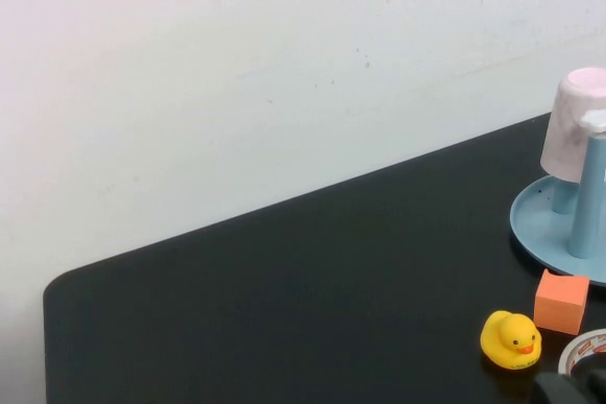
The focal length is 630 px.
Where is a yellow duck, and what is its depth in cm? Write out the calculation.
Location: (511, 341)
Edge pixels: (505, 368), (517, 314)
Size in pixels = sqrt((517 - 505)**2 + (368 - 314)**2) = 55 px
Physical size ~ 4.4 cm
Distance from the camera = focal length * physical size / size in pixels = 630 * 4.4 / 55 = 50.4 cm
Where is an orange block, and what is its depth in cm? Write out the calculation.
Location: (561, 294)
Edge pixels: (555, 330), (565, 276)
Size in pixels = sqrt((565 - 555)**2 + (330 - 276)**2) = 55 px
Physical size ~ 4.6 cm
Distance from the camera = focal length * physical size / size in pixels = 630 * 4.6 / 55 = 52.7 cm
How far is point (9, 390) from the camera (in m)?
0.710
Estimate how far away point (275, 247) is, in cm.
66.3
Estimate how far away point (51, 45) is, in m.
0.548
